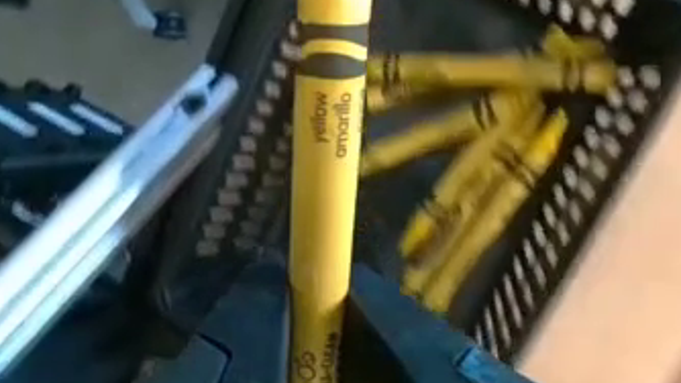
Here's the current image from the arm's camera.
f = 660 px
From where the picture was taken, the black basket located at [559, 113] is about 22.3 cm away.
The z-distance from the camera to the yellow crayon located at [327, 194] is 8.9 cm.
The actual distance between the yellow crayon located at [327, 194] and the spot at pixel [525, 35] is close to 16.7 cm.
